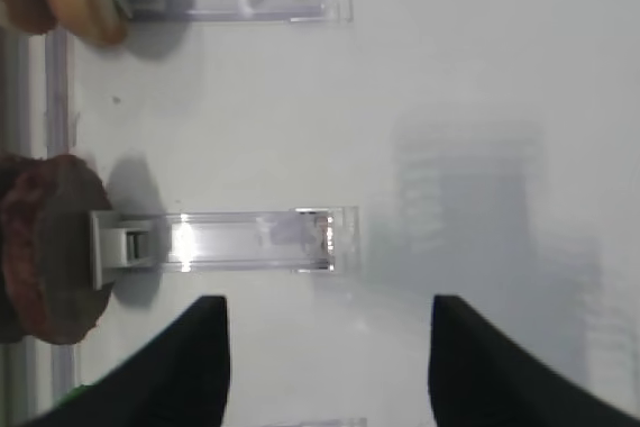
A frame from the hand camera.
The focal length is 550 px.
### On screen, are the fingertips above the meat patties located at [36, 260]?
no

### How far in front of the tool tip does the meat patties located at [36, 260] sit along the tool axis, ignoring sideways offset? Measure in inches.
4.0

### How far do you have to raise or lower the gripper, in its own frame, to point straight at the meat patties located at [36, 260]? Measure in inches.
down by 1.3

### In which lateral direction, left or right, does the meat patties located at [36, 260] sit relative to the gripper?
left

